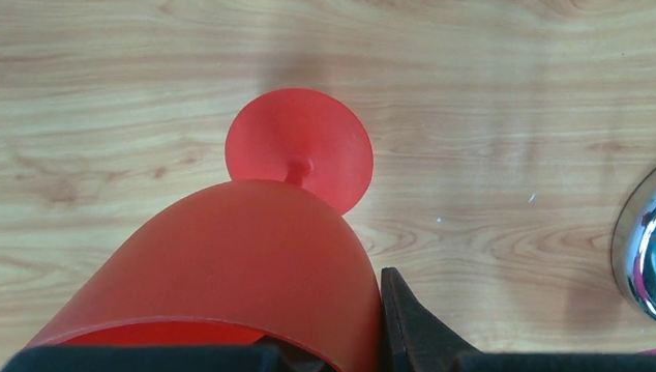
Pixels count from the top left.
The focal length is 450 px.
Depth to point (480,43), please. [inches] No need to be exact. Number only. 10
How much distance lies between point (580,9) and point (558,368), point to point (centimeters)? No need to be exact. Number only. 28
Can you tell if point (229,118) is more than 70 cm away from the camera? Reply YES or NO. NO.
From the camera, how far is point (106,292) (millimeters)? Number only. 78
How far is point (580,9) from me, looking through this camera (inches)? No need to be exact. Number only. 10
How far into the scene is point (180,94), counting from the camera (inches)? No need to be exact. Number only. 11
